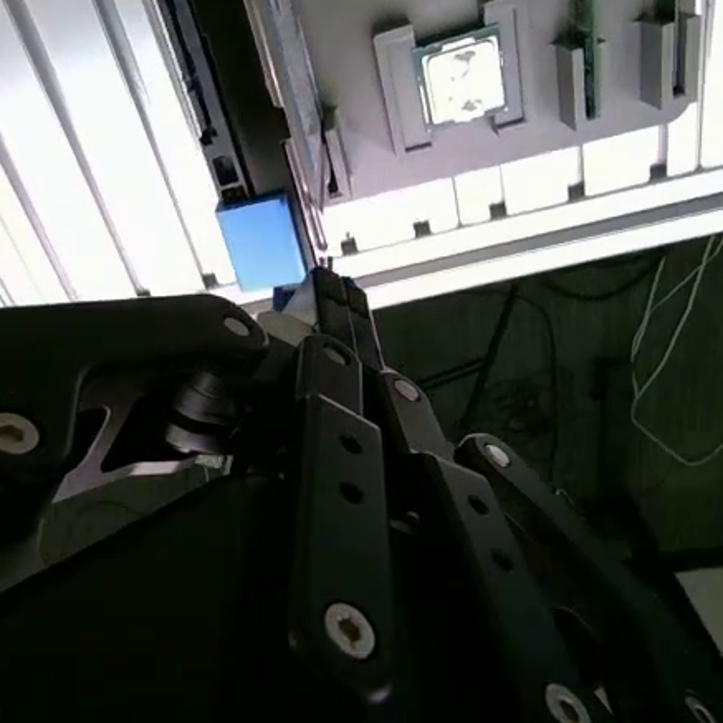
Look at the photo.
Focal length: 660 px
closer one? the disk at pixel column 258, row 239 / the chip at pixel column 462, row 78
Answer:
the disk
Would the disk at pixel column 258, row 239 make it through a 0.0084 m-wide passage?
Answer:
nope
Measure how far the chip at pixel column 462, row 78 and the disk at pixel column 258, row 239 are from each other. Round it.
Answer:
16 cm
